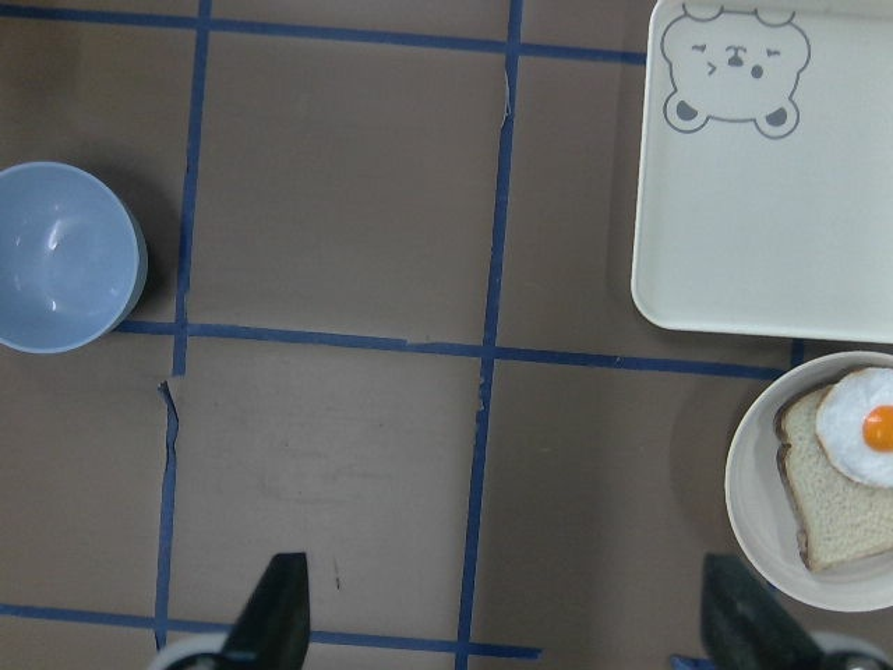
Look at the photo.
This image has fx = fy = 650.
The plate @ 763,524: left or right of the hand?
right

How close are the fingertips to the bread, distance-wise, in metres? Number only.
0.443

Give me the range from the camera to the plate @ 763,524. Report lengths in metres. Number only.
0.503

